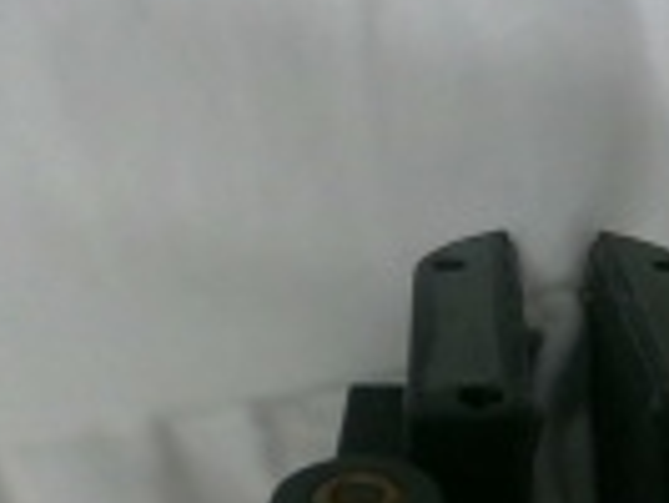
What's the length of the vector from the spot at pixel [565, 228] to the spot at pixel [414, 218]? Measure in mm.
Just about 19 mm.
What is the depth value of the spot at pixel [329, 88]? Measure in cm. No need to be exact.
Maybe 15 cm.
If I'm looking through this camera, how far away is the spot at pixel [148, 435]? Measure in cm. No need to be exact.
14 cm.
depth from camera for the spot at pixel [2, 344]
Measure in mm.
Maybe 146 mm.
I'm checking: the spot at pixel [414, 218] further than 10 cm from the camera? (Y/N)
Y
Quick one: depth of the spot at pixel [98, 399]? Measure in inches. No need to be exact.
Looks like 6 in.
